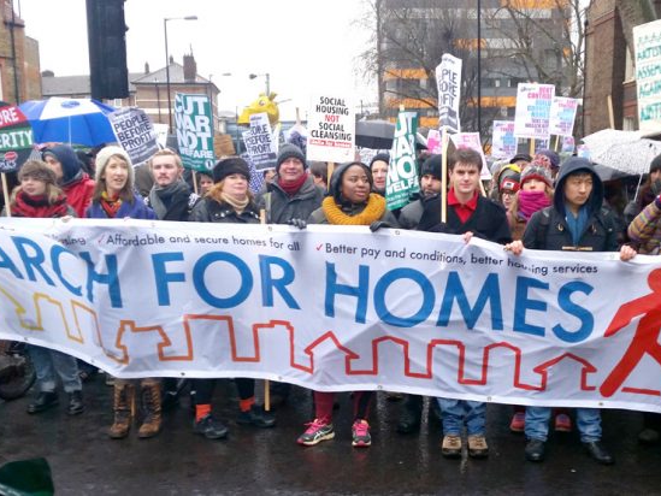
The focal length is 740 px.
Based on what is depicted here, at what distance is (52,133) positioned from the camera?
1077cm

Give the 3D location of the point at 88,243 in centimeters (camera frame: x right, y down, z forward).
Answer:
(-168, -3, 511)

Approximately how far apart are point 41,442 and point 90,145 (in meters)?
6.79

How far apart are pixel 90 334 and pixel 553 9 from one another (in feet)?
130

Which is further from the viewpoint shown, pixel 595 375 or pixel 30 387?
pixel 30 387

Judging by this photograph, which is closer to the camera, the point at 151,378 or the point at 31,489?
the point at 31,489

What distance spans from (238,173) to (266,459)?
195 centimetres

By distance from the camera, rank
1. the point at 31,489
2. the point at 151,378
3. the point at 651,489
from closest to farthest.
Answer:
the point at 31,489
the point at 651,489
the point at 151,378

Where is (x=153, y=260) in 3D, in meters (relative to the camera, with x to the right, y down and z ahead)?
(-1.21, 0.09, 5.04)

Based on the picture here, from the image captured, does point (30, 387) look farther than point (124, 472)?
Yes

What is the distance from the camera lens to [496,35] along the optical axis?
5291 cm

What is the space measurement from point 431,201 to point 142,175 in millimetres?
4008

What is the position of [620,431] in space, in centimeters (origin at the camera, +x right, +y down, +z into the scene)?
(200, 126, 518)

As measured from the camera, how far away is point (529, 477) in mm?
4436

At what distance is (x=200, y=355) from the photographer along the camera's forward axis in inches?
199

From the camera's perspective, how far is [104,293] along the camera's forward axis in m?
5.08

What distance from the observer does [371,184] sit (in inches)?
200

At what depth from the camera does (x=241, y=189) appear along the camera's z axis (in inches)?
206

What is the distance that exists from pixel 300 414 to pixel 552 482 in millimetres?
1902

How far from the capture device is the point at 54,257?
5.22 m

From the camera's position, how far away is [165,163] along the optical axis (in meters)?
5.87

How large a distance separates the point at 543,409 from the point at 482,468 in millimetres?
574

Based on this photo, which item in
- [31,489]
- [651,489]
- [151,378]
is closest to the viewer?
[31,489]
